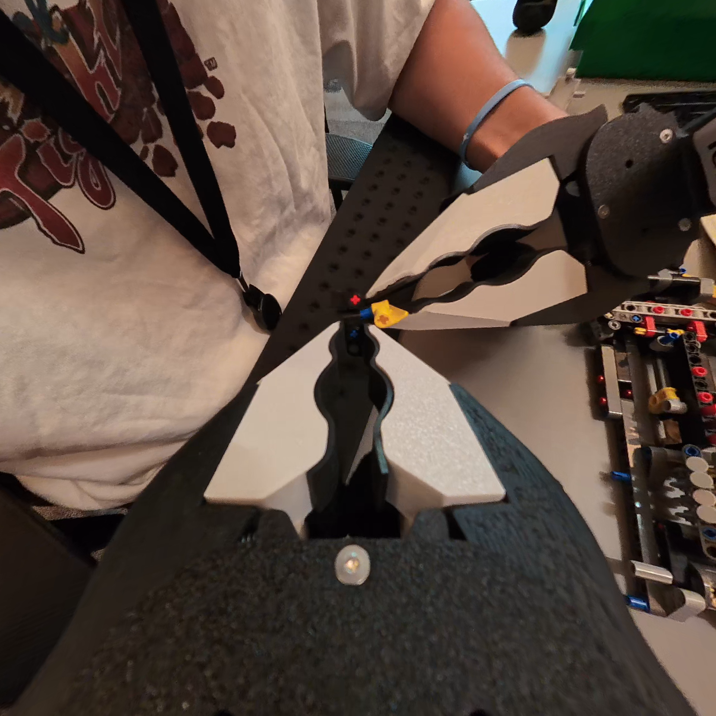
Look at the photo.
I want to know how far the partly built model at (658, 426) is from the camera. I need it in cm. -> 19.6 cm
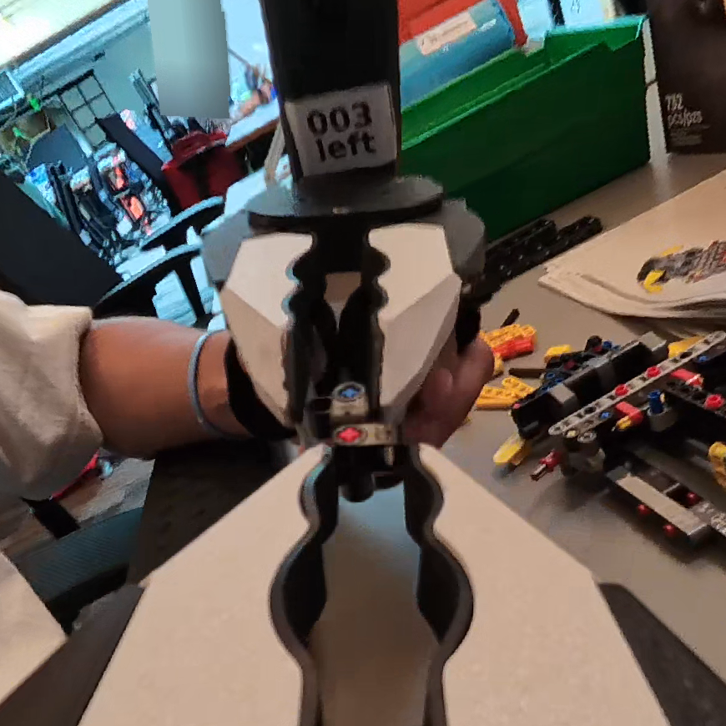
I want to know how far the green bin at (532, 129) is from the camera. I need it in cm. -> 59.0 cm
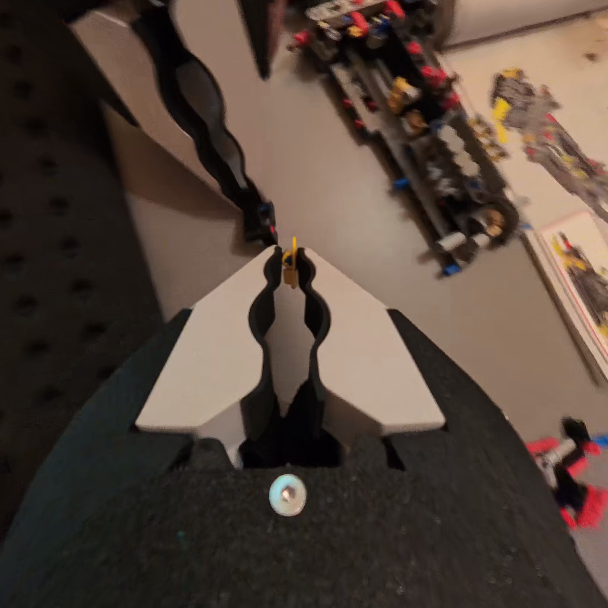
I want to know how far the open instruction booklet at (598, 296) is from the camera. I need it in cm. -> 22.0 cm
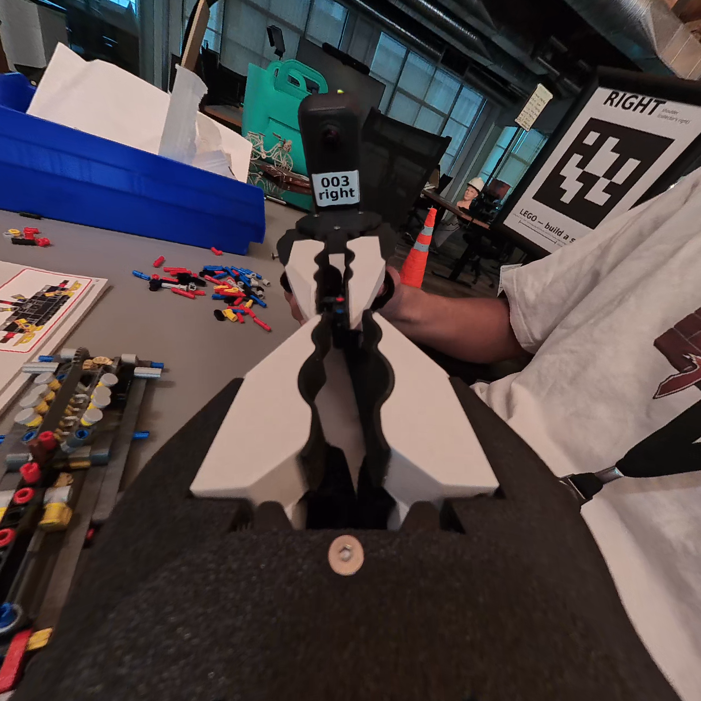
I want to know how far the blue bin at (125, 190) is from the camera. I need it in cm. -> 33.9 cm
